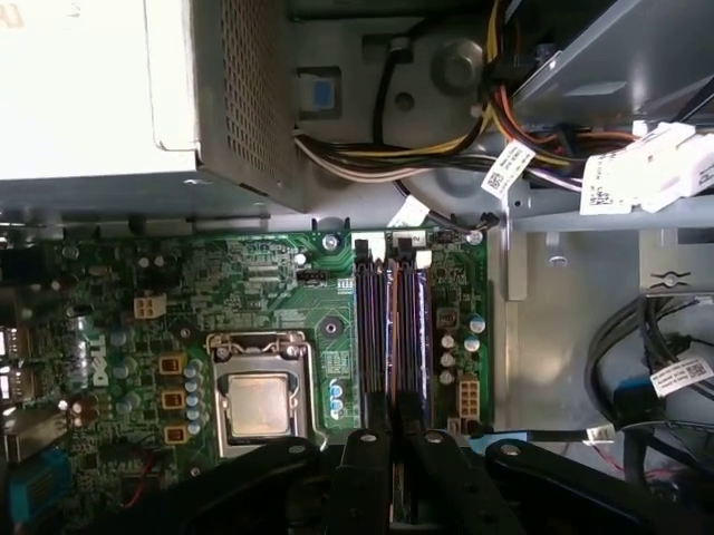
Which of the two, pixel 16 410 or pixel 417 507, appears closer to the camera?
pixel 417 507

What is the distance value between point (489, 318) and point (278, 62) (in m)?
0.159

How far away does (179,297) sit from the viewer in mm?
224

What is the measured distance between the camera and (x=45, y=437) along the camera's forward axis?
0.225 meters

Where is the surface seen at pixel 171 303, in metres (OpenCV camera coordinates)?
(-0.095, 0.016, 0.225)

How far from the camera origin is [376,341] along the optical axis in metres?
0.219

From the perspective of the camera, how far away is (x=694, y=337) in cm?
24.0

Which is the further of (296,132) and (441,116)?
(441,116)

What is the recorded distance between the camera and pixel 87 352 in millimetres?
226

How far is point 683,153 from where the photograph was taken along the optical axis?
0.336 ft

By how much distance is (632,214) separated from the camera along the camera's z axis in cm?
12.0

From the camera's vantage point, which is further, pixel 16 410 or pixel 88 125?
pixel 16 410

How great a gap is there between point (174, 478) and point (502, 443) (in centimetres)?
19.3

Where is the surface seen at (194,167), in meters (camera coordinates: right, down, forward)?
(-0.029, -0.019, 0.079)

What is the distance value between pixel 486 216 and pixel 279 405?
0.463 ft

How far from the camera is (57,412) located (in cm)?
22.8

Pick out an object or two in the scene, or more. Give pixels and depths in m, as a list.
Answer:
- ram (409, 336): 0.207 m
- board (280, 290): 0.224 m

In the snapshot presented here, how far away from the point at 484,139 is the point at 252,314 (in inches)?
5.77
